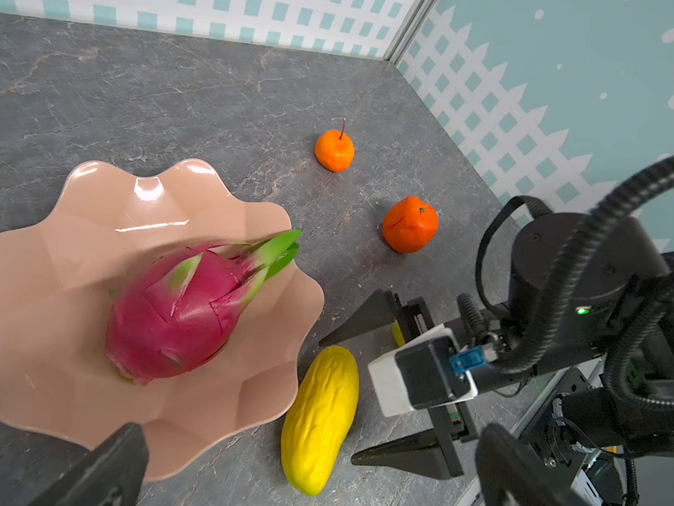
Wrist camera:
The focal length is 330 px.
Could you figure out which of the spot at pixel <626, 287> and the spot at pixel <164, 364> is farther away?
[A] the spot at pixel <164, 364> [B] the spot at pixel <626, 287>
A

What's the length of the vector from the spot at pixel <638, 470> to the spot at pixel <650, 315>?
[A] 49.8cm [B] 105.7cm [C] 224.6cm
A

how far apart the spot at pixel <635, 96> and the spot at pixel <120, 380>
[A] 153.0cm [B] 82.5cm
B

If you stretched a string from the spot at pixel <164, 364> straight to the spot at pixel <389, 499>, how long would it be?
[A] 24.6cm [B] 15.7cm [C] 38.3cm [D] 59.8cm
A

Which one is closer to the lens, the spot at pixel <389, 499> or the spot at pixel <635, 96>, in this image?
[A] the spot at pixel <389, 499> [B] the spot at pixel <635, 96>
A

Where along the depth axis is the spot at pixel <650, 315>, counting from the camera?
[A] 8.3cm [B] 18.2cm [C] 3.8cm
B

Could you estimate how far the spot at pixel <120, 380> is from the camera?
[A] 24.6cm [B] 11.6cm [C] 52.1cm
A

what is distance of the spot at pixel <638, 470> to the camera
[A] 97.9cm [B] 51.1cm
B

